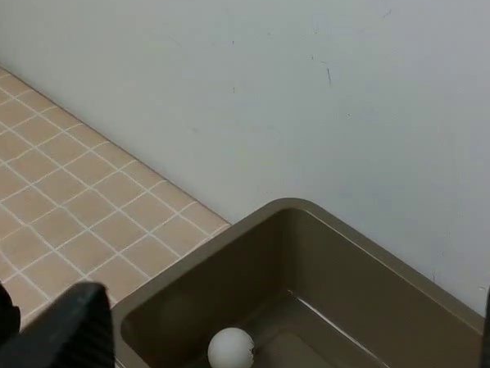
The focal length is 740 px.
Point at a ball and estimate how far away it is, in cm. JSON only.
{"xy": [229, 352], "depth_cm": 61.2}
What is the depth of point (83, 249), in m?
0.735
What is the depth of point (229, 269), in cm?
64.7
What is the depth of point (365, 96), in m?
0.578
